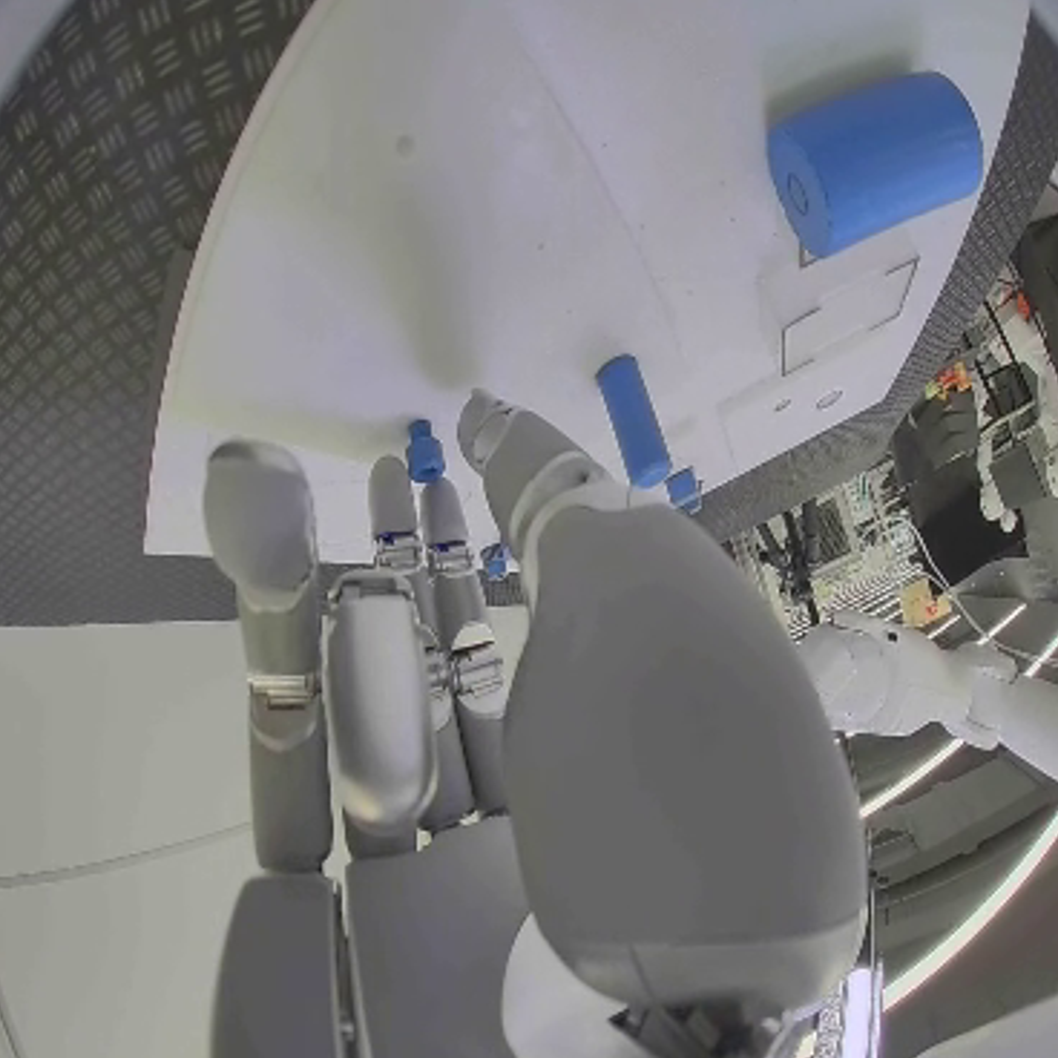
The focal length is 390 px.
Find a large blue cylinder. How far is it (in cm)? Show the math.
Position in the image: (631, 412)
Edges: (614, 360), (655, 483)
Size in pixels = √((655 − 614)² + (483 − 360)²) = 130 px
True size ≈ 4.3 cm
Depth = focal length × true size ÷ size in pixels = 390 × 4.3 ÷ 130 = 12.9 cm
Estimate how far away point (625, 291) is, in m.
0.12
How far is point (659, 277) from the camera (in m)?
0.11
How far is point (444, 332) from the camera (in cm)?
11.1
